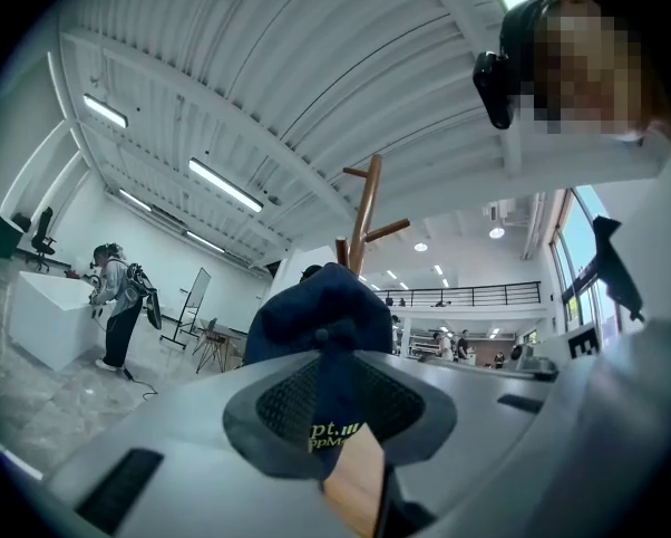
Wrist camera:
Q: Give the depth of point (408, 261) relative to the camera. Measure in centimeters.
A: around 633 cm
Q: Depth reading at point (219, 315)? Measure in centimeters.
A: around 495 cm
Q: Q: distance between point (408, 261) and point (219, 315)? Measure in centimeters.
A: around 720 cm
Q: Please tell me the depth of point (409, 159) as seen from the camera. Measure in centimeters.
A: around 144 cm
